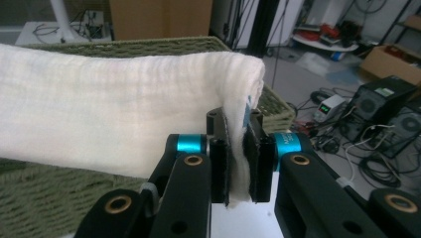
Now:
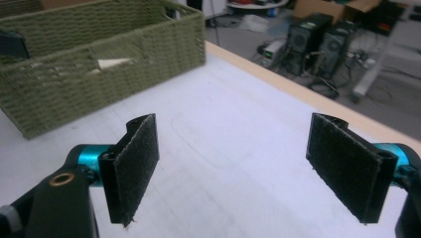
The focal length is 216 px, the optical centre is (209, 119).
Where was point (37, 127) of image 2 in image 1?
out of view
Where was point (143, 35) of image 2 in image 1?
hidden
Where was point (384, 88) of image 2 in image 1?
out of view
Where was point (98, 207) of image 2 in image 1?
out of view
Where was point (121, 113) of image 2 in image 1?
out of view
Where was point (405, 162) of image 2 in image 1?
on the gripper
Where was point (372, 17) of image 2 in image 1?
out of view
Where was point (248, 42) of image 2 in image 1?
[303, 83]
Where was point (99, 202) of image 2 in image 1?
out of view
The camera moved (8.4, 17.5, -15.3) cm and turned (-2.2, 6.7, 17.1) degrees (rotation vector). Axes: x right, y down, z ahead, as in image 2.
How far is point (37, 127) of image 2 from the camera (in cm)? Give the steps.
In image 1: out of view, so can't triangulate
Depth ≈ 35.2 cm
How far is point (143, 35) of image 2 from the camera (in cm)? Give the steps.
In image 1: hidden, so can't triangulate
Depth ≈ 39.1 cm
